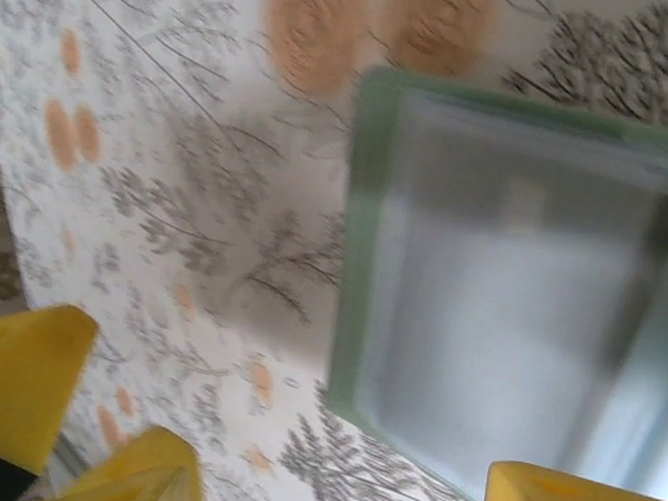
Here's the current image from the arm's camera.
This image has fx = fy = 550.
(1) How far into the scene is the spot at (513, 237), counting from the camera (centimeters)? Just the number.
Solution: 11.8
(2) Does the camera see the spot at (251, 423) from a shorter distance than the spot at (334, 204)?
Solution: No
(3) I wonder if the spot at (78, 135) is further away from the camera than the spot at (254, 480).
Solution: Yes
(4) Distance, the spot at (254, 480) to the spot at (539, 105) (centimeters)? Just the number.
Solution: 19.9
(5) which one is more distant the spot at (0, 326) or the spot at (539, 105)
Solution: spot at (0, 326)
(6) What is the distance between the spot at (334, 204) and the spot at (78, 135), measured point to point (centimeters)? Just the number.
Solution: 19.1
